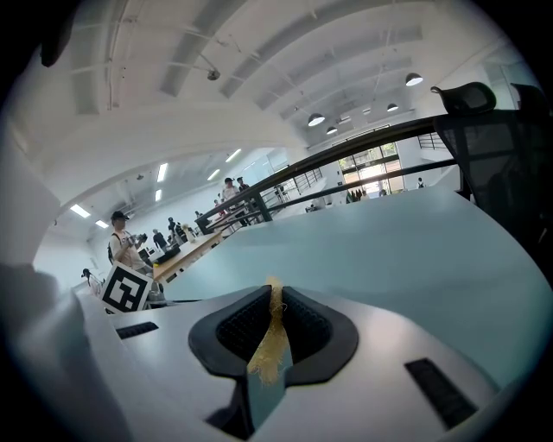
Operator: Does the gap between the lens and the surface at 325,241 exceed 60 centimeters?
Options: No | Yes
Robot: No
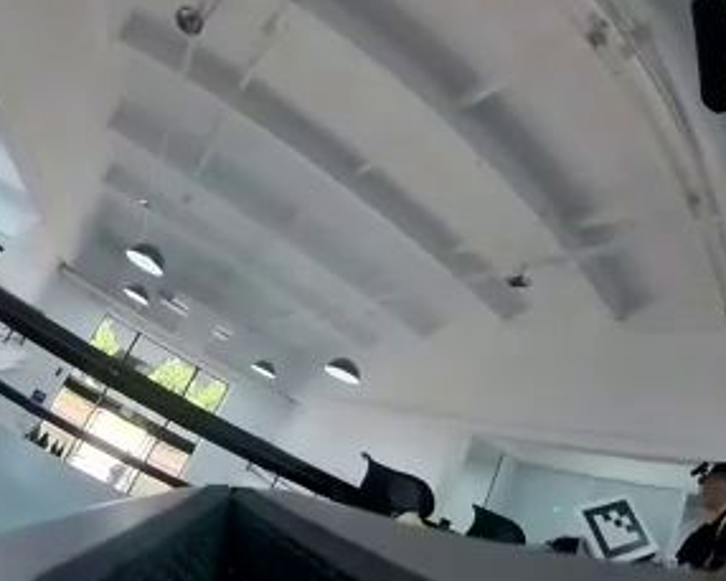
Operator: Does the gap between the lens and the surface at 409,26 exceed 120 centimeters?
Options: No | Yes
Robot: Yes
